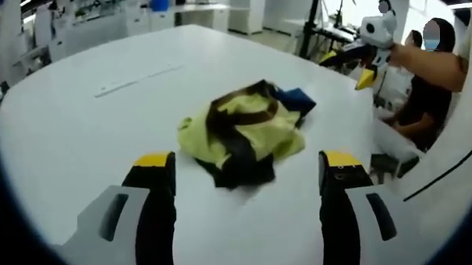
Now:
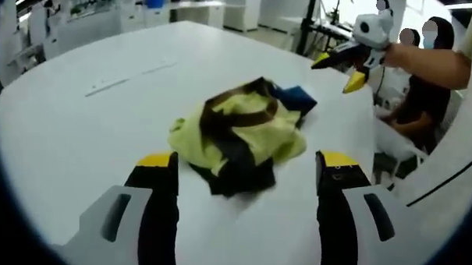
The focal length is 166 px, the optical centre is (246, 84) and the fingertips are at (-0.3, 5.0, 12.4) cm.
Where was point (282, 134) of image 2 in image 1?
[282, 132]
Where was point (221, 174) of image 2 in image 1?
[225, 167]
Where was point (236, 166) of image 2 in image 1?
[239, 161]
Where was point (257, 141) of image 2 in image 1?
[257, 138]
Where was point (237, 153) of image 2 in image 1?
[239, 149]
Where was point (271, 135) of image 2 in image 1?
[272, 133]
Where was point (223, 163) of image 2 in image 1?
[226, 157]
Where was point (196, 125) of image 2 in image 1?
[202, 124]
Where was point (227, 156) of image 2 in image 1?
[230, 151]
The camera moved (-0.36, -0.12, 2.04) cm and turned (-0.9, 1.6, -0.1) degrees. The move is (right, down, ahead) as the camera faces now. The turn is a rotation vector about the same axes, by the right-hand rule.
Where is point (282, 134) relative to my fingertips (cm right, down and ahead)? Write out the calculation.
Same point in image 1: (282, 132)
Lens distortion: small
Without the rotation = (282, 132) rotated by (0.9, -1.6, 0.1) degrees = (277, 129)
Disparity in x = 277 - 282 = -5 px, too small to triangulate
Depth by eye: about 22.1 cm
Right of the camera: about 5.1 cm
Down from the camera: about 6.9 cm
From the fingertips = (right, down, depth) - fingertips = (5.1, 6.9, 22.1) - (-0.3, 5.0, 12.4) = (5.4, 1.9, 9.7) cm
Between the fingers? no
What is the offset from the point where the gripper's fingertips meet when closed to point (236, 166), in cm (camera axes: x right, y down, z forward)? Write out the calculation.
Same point in image 1: (239, 161)
Lens distortion: small
Without the rotation = (239, 161) rotated by (0.9, -1.6, 0.1) degrees = (234, 158)
Disparity in y = 158 - 166 = -8 px, too small to triangulate
Depth by eye: about 17.6 cm
Right of the camera: about -1.1 cm
Down from the camera: about 9.5 cm
From the fingertips = (right, down, depth) - fingertips = (-1.1, 9.5, 17.6) - (-0.3, 5.0, 12.4) = (-0.8, 4.5, 5.2) cm
Between the fingers? no
